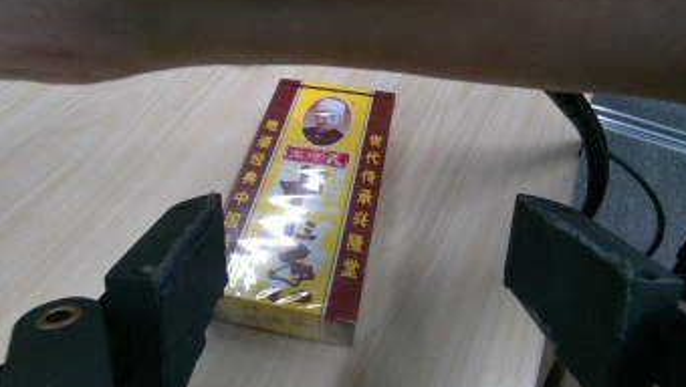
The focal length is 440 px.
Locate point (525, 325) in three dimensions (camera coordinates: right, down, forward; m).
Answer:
(0.071, 0.051, 0.171)

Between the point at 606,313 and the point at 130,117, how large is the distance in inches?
9.24

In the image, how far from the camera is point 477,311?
17.4cm

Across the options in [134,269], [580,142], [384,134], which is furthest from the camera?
[580,142]

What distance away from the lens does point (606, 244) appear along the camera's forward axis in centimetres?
7.6

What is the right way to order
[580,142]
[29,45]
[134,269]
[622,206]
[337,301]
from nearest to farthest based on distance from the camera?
1. [134,269]
2. [29,45]
3. [337,301]
4. [580,142]
5. [622,206]

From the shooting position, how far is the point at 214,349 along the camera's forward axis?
160 mm

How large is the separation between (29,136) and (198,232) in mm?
199

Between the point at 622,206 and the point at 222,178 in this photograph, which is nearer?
the point at 222,178

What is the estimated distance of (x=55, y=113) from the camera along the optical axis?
0.23 m

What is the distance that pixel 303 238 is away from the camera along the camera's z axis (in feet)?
0.53

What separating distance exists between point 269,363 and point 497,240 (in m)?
0.11

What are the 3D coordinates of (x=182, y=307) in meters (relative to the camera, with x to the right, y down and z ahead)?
(-0.028, 0.020, 0.074)

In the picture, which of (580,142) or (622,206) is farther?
(622,206)

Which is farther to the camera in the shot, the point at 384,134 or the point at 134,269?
the point at 384,134

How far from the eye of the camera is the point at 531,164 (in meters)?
0.22

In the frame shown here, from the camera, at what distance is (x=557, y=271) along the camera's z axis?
8.4 cm

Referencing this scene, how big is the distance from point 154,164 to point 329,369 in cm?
13.1

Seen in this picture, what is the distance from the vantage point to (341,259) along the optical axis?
0.16 meters

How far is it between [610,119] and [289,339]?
133.1 cm

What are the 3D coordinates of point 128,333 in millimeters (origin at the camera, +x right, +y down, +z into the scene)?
(-34, 22, 67)

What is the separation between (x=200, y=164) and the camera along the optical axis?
0.21 metres

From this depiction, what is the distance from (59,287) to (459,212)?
17.3 centimetres
